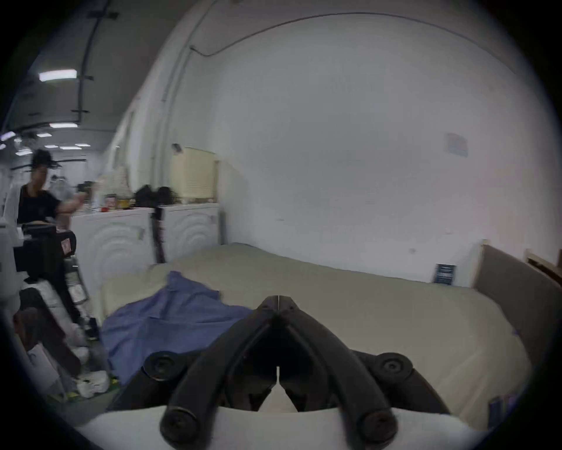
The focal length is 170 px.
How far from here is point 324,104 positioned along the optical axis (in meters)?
1.015

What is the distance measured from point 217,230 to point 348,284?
3.862ft

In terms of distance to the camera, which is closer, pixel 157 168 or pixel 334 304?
pixel 334 304

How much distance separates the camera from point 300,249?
49.52 inches

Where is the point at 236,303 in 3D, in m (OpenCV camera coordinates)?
(-0.177, 0.313, 0.603)

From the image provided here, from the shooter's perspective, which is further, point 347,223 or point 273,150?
point 273,150

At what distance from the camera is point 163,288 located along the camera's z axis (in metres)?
0.597

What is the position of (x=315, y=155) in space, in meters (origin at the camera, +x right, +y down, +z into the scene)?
(0.245, -0.503, 1.116)

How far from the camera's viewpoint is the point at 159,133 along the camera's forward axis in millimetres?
1428

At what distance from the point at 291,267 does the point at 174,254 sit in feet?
2.792

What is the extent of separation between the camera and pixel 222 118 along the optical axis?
4.819 ft

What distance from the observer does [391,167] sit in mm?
887

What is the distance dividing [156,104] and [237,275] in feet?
7.186

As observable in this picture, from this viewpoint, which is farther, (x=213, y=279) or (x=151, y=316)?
(x=213, y=279)

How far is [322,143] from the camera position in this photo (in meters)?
1.077

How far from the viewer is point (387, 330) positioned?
17.31 inches

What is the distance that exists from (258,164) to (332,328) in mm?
1278
